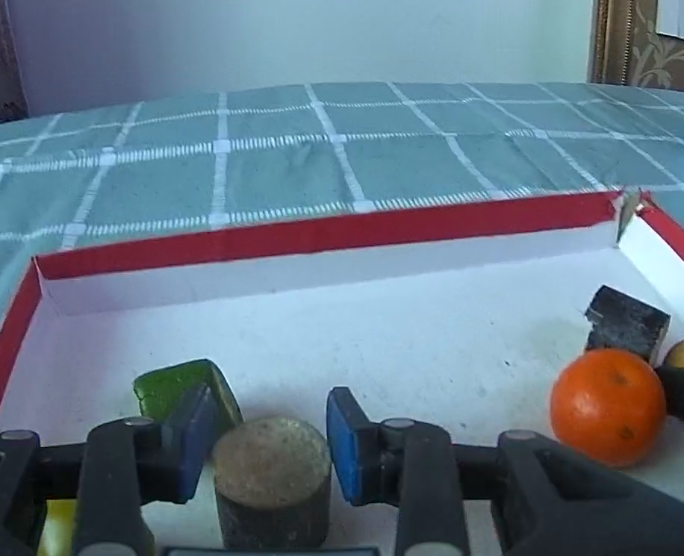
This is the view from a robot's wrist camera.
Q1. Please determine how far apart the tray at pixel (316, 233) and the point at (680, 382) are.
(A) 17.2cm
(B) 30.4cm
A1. A

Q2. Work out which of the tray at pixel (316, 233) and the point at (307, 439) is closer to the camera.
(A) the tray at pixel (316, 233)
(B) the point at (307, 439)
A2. B

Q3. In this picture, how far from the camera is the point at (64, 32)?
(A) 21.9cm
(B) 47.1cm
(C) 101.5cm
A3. C

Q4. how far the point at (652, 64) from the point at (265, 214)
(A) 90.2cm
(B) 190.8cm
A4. A

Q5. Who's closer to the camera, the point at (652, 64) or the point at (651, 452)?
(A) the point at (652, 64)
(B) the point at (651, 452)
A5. B

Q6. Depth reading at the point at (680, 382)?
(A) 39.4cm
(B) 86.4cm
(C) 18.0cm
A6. C

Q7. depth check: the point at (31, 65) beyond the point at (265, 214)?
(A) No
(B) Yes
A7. B

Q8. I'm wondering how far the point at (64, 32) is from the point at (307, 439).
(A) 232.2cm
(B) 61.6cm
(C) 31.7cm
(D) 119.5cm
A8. D

